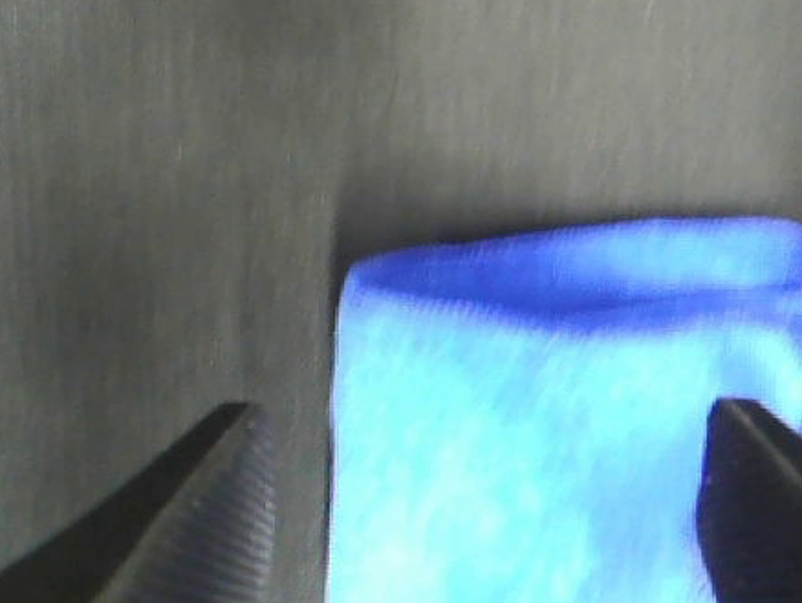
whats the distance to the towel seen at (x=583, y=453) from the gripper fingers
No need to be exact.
Looks like 13cm.
